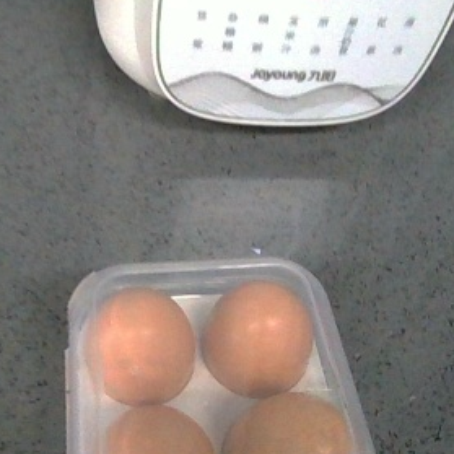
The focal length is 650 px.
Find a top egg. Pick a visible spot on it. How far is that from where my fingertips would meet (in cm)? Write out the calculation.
Where the fingertips would meet: at (201, 337), depth ≈ 10.2 cm
Top egg: at (142, 337), depth ≈ 23.2 cm
Ahead = object depth − fingertip depth = 23.2 − 10.2 = 13.0 cm
Right of the fingertips ≈ -1.0 cm
Down from the fingertips ≈ 2.8 cm
Distance = √(ahead² + right² + down²) = √(13.0² + (-1.0)² + 2.8²) = 13.3 cm
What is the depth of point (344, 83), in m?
0.357
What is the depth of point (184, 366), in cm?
23.3
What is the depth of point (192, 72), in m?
0.346
